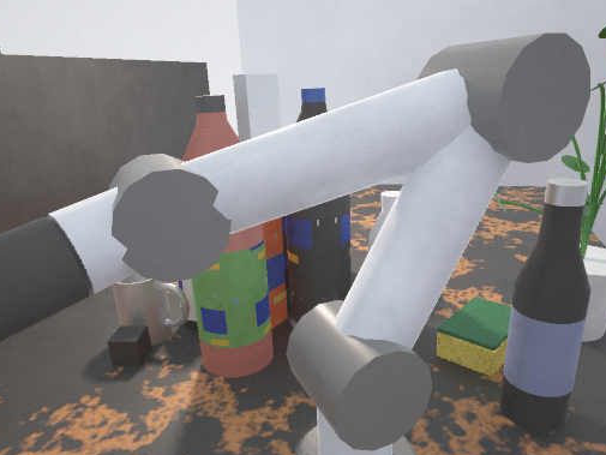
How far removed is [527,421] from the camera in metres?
0.43

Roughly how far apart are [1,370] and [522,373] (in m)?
0.60

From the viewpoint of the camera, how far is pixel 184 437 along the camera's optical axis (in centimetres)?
43.7

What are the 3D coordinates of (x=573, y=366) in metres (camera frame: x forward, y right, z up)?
(0.408, 0.241, -0.124)

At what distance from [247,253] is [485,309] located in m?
0.31

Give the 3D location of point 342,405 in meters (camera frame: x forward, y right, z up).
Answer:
(0.286, 0.025, -0.113)

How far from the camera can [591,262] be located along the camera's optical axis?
560 mm

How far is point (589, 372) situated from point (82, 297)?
0.52m

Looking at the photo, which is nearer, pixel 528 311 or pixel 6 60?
pixel 528 311

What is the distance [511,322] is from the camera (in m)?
0.43

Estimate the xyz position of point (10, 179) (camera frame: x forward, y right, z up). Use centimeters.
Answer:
(84.2, -53.9, 8.8)

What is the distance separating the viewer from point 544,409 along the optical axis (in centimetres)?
41.7

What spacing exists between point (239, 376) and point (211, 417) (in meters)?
0.07

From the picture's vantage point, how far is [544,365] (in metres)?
0.41

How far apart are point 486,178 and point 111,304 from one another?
62.2 cm

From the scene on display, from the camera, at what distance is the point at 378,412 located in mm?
301

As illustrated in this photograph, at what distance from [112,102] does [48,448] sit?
0.87m

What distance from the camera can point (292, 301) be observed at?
2.121 feet

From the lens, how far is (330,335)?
32.3cm
